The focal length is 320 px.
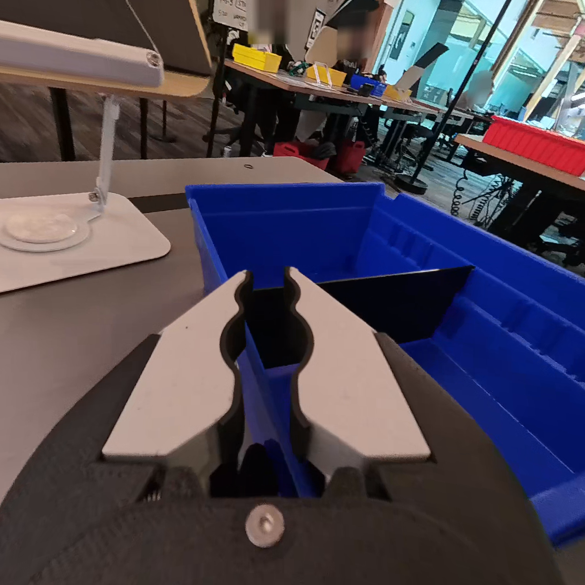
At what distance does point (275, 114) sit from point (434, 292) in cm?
282.4

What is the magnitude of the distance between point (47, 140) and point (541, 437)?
299.3 cm

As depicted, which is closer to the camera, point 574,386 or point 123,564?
point 123,564

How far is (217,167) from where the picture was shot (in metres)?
0.622

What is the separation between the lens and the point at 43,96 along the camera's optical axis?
2931mm

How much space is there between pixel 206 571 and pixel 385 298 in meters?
0.214

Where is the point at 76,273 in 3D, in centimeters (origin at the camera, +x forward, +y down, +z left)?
(28.6, -1.8, 20.6)

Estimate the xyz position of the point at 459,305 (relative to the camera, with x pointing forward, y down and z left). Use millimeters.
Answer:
(274, 12, -136)

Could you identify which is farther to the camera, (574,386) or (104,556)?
(574,386)

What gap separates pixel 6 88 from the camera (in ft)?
9.142

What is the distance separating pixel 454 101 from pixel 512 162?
7.538 feet

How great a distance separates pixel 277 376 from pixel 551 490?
0.154 meters

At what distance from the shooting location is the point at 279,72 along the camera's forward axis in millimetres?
2558

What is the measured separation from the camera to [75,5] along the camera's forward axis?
23.7 cm

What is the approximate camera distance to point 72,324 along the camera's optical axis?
0.806 feet

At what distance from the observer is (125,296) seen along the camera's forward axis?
0.286 metres

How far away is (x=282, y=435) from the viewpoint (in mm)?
114

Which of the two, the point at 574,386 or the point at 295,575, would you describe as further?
the point at 574,386

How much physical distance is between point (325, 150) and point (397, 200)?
249.8 centimetres

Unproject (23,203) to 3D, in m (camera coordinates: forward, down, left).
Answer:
(0.346, -0.103, 0.313)

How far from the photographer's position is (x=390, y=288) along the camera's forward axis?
0.234 m
